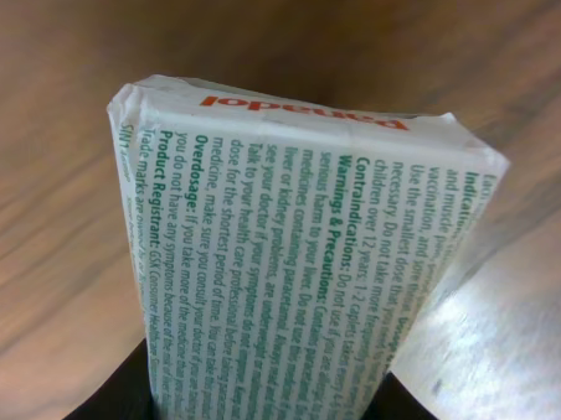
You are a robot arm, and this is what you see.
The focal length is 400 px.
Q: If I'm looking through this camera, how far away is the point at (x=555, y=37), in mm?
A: 81 millimeters.
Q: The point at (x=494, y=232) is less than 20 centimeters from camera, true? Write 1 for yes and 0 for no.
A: 1
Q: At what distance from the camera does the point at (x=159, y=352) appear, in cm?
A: 6.2 centimeters.
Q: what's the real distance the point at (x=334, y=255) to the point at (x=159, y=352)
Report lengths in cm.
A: 3.1 centimeters.
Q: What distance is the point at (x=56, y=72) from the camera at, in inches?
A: 3.9 inches.
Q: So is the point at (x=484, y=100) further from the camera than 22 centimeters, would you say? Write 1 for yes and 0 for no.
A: 0
